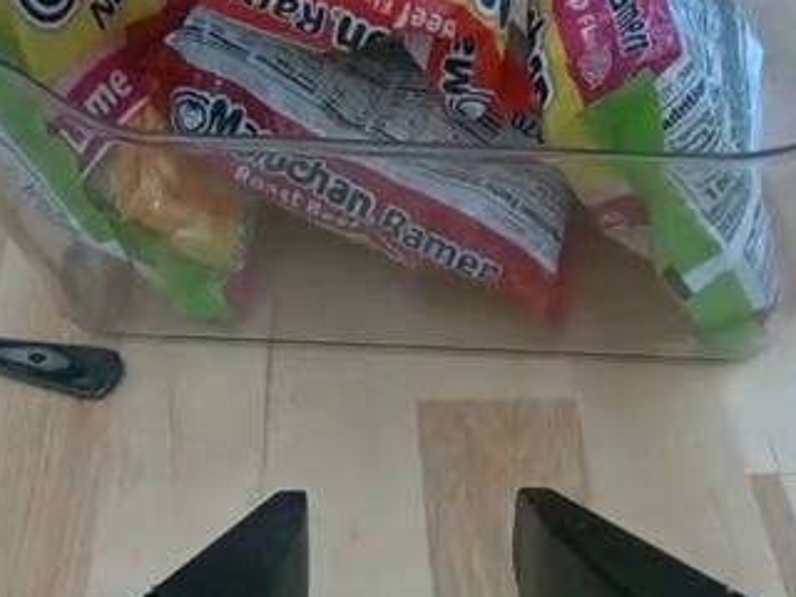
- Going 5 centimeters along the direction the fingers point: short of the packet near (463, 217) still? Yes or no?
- Yes
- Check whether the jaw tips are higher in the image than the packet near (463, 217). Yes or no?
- No.
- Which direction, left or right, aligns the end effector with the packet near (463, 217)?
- Pretty sure it's right.
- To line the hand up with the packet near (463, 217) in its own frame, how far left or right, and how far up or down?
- It's 2.0 centimeters to the right and 2.3 centimeters up in the gripper's frame.
